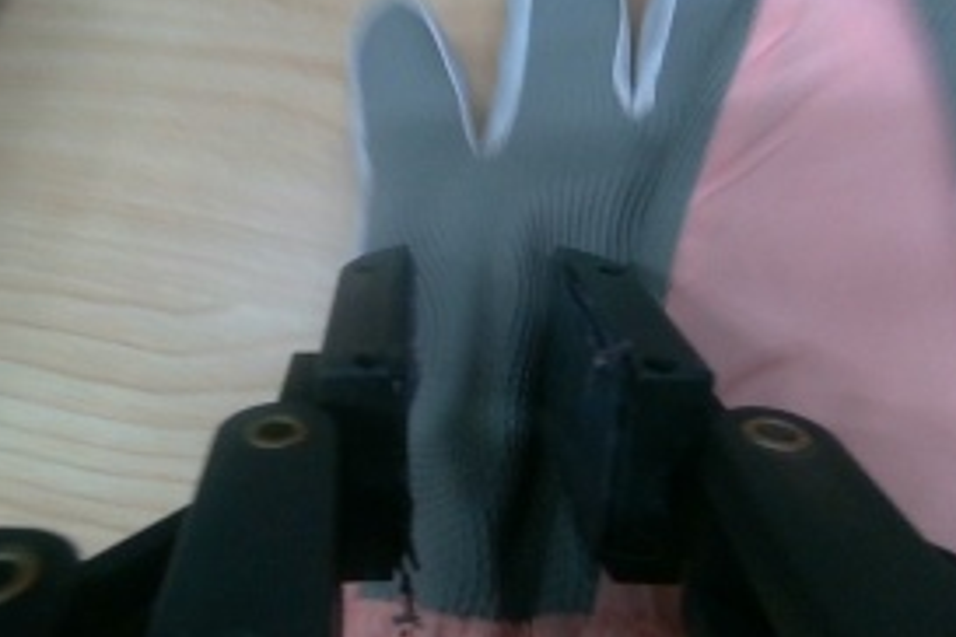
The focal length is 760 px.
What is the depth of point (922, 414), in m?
0.104
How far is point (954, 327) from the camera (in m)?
0.109
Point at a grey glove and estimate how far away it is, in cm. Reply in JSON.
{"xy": [572, 180], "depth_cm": 14.3}
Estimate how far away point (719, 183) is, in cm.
13.2
